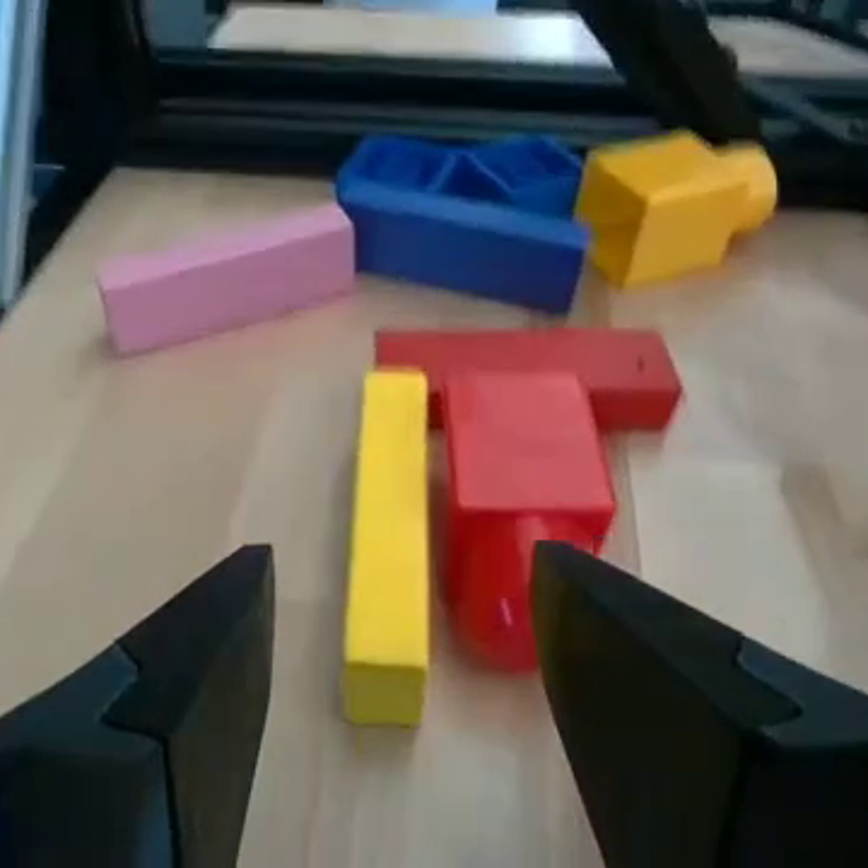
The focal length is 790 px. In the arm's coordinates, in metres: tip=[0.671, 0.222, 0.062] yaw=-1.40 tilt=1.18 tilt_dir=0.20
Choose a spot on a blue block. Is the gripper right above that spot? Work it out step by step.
Blue block: at (481, 194)
Going straight down, the gripper lands at: (407, 683)
Gap right in the picture ≈ 0.035 m
Gap up in the picture ≈ 0.162 m
Picture right, in the arm's axes = (cos(yaw), sin(yaw)) = (cos(-1.40), sin(-1.40)) = (0.170, -0.985)
Picture up, in the arm's axes = (-sin(yaw), cos(yaw)) = (0.985, 0.170)
Move = gap right × picture right + gap up × picture up = 0.035 × (0.170, -0.985) + 0.162 × (0.985, 0.170) = (0.166, -0.007) m
Goal = tip + move = (0.671, 0.222) + (0.166, -0.007) = (0.837, 0.215) m
Length of the move = √(0.166² + (-0.007)²) = 0.166 m
Lined up (within 0.02 m)? 0.166 ≥ 0.02, so no
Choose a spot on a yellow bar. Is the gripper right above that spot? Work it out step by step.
Yellow bar: at (389, 543)
Going straight down, the gripper lands at: (407, 683)
Gap right in the picture ≈ -0.001 m
Gap up in the picture ≈ 0.023 m
Picture right, in the arm's axes = (cos(yaw), sin(yaw)) = (cos(-1.40), sin(-1.40)) = (0.170, -0.985)
Picture up, in the arm's axes = (-sin(yaw), cos(yaw)) = (0.985, 0.170)
Move = gap right × picture right + gap up × picture up = -0.001 × (0.170, -0.985) + 0.023 × (0.985, 0.170) = (0.022, 0.005) m
Goal = tip + move = (0.671, 0.222) + (0.022, 0.005) = (0.693, 0.227) m
Length of the move = √(0.022² + 0.005²) = 0.023 m
Lined up (within 0.02 m)? 0.023 ≥ 0.02, so no
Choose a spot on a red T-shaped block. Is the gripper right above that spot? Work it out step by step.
Red T-shaped block: at (529, 459)
Going straight down, the gripper lands at: (407, 683)
Gap right in the picture ≈ 0.026 m
Gap up in the picture ≈ 0.037 m
Picture right, in the arm's axes = (cos(yaw), sin(yaw)) = (cos(-1.40), sin(-1.40)) = (0.170, -0.985)
Picture up, in the arm's axes = (-sin(yaw), cos(yaw)) = (0.985, 0.170)
Move = gap right × picture right + gap up × picture up = 0.026 × (0.170, -0.985) + 0.037 × (0.985, 0.170) = (0.041, -0.019) m
Goal = tip + move = (0.671, 0.222) + (0.041, -0.019) = (0.712, 0.203) m
Length of the move = √(0.041² + (-0.019)²) = 0.045 m
Lined up (within 0.02 m)? 0.045 ≥ 0.02, so no
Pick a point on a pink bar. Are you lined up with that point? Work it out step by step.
Pink bar: at (230, 271)
Going straight down, the gripper lands at: (407, 683)
Gap right in the picture ≈ -0.040 m
Gap up in the picture ≈ 0.123 m
Picture right, in the arm's axes = (cos(yaw), sin(yaw)) = (cos(-1.40), sin(-1.40)) = (0.170, -0.985)
Picture up, in the arm's axes = (-sin(yaw), cos(yaw)) = (0.985, 0.170)
Move = gap right × picture right + gap up × picture up = -0.040 × (0.170, -0.985) + 0.123 × (0.985, 0.170) = (0.114, 0.060) m
Goal = tip + move = (0.671, 0.222) + (0.114, 0.060) = (0.785, 0.282) m
Length of the move = √(0.114² + 0.060²) = 0.129 m
Lined up (within 0.02 m)? 0.129 ≥ 0.02, so no
